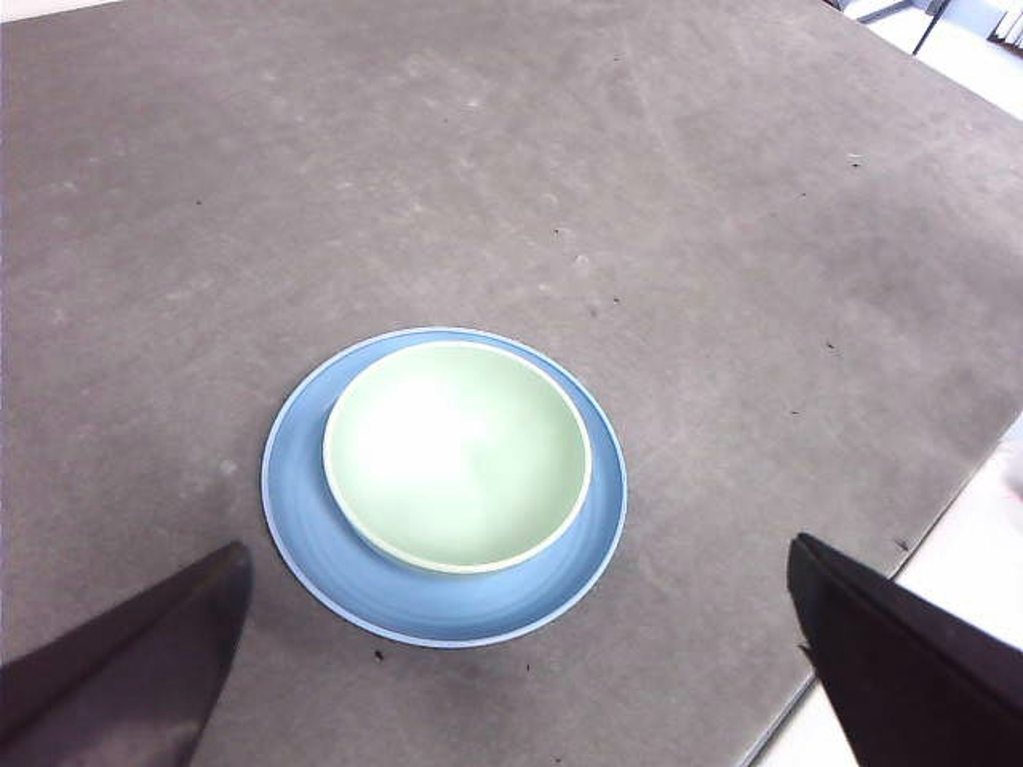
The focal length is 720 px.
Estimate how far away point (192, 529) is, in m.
0.385
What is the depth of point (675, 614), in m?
0.401
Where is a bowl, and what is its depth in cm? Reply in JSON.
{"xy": [457, 456], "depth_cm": 43.3}
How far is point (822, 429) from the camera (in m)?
0.497
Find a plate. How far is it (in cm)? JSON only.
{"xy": [595, 518], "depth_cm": 41.4}
